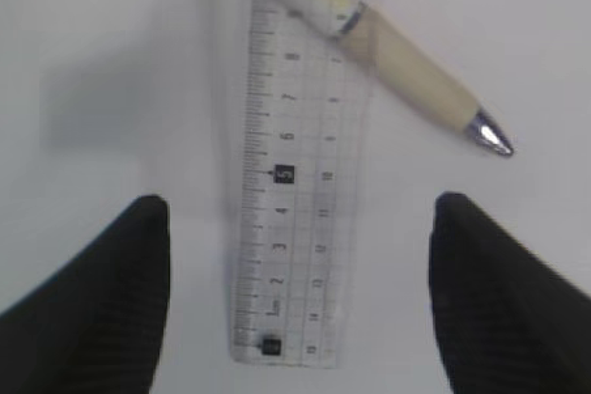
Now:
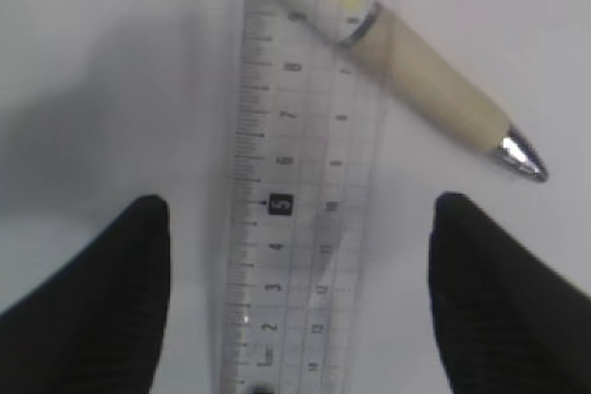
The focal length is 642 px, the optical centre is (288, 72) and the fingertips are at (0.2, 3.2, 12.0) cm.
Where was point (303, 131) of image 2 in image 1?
[302, 111]
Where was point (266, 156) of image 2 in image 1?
[271, 132]
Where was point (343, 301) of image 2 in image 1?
[339, 259]
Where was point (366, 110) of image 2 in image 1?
[355, 94]
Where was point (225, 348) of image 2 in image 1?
[239, 299]
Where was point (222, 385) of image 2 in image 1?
[237, 332]
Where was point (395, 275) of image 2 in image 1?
[384, 231]
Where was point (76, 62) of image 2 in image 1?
[117, 42]
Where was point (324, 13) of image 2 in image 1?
[317, 11]
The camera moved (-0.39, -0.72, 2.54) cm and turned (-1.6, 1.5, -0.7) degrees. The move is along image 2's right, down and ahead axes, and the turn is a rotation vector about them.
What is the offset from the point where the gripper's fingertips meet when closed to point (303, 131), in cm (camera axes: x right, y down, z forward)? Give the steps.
Match in image 1: (302, 111)
Lens distortion: small
Without the rotation = (302, 111) rotated by (1.6, -1.5, 0.7) degrees = (285, 93)
Parallax in y = 93 - 131 = -38 px
Pixels from centre = 93 - 72 = 21 px
Depth = (focal length * move down - pixels from centre * move ahead) / parallax = (642 * (-0.72) - 21 * 2.54) / (-38) = (-462.24 - 53.34) / (-38) = -515.58 / (-38) = 13.6 cm
Right of the camera = (x - centre x) * depth / focal length = (303 - 288) * 13.6 / 642 = 0.3 cm
Down from the camera = (y - centre y) * depth / focal length = (131 - 72) * 13.6 / 642 = 1.2 cm
Offset = (right, down, depth) - fingertips = (0.3, 1.2, 13.6) - (0.2, 3.2, 12.0) = (0.1, -2.0, 1.6) cm
Would the fingertips close on that exact spot? no
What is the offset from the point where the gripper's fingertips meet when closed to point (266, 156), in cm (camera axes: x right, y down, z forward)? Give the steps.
Match in image 1: (271, 132)
Lens distortion: small
Without the rotation = (271, 132) rotated by (1.6, -1.5, 0.7) degrees = (254, 114)
Parallax in y = 114 - 156 = -42 px
Pixels from centre = 114 - 72 = 42 px
Depth = (focal length * move down - pixels from centre * move ahead) / parallax = (642 * (-0.72) - 42 * 2.54) / (-42) = (-462.24 - 106.68) / (-42) = -568.92 / (-42) = 13.5 cm
Right of the camera = (x - centre x) * depth / focal length = (266 - 288) * 13.5 / 642 = -0.5 cm
Down from the camera = (y - centre y) * depth / focal length = (156 - 72) * 13.5 / 642 = 1.8 cm
Offset = (right, down, depth) - fingertips = (-0.5, 1.8, 13.5) - (0.2, 3.2, 12.0) = (-0.7, -1.4, 1.5) cm
Would the fingertips close on that exact spot? no
